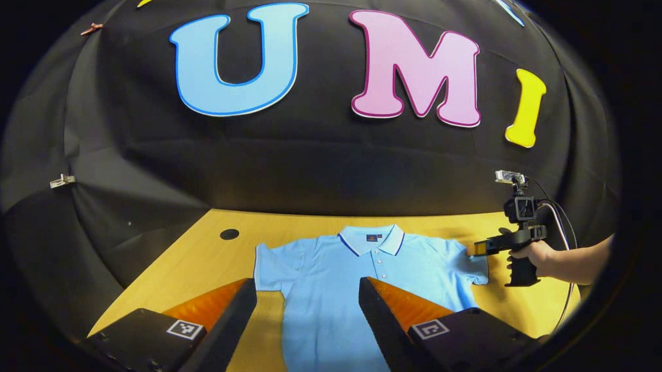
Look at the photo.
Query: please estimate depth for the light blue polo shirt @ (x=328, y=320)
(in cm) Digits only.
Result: 25.8
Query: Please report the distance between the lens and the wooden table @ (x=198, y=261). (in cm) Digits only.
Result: 35.2
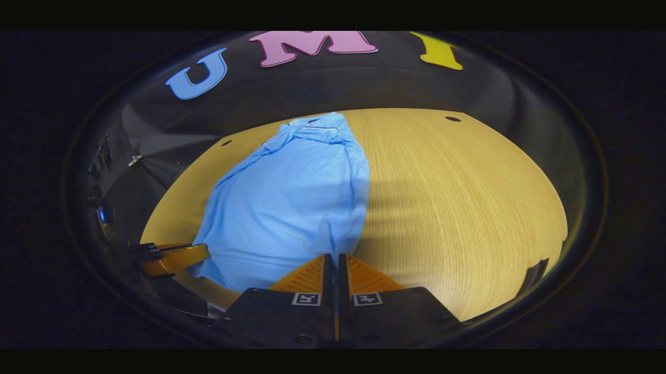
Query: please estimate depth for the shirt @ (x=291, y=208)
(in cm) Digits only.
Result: 22.2
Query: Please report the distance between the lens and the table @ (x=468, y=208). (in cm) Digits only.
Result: 17.4
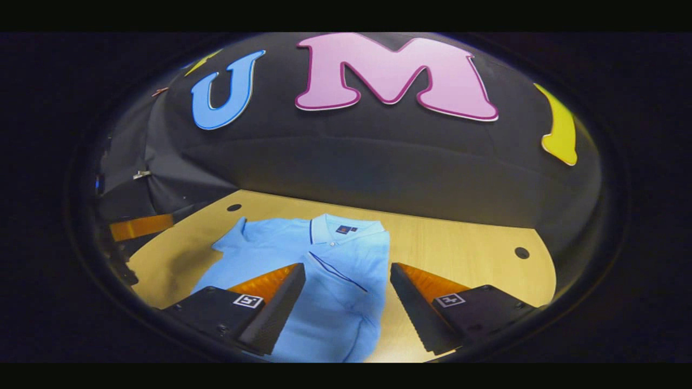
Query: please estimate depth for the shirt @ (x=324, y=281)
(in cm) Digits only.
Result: 26.6
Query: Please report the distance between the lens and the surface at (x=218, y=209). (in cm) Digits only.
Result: 49.8
